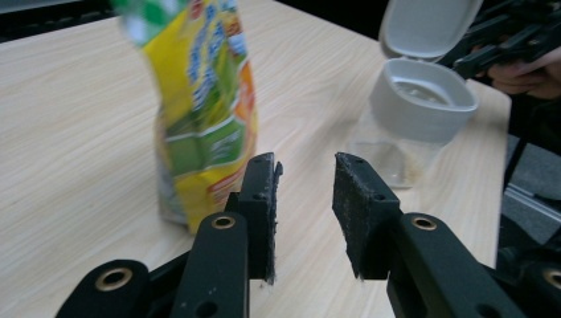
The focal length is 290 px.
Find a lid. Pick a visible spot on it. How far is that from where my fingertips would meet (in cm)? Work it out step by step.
Where the fingertips would meet: at (305, 178), depth: about 11.4 cm
Lid: at (425, 24), depth: about 26.3 cm
Forward = object depth - fingertip depth = 26.3 - 11.4 = 14.9 cm
Right of the fingertips: about 12.4 cm
Down from the fingertips: about -13.1 cm
Total distance = sqrt(forward^2 + right^2 + down^2) = sqrt(14.9^2 + 12.4^2 + (-13.1)^2) = 23.4 cm
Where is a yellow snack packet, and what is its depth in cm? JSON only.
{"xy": [197, 180], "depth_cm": 14.5}
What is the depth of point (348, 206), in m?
0.090
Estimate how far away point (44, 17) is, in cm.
170.4
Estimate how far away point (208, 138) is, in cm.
12.6
